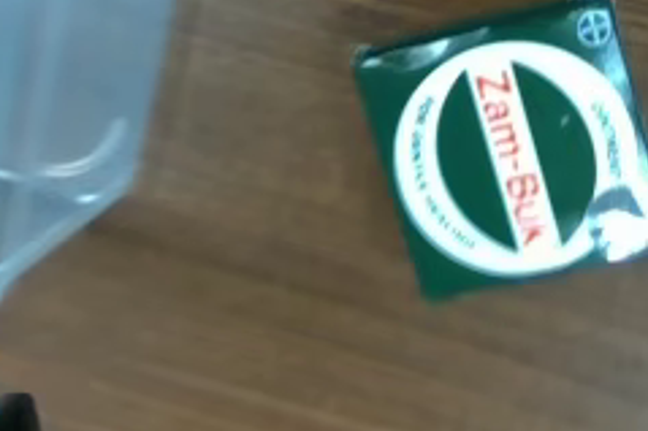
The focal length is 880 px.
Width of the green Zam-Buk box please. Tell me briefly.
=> Around 5.7 cm, I'd say.
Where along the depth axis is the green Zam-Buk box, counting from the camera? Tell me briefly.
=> That's 19.6 cm.
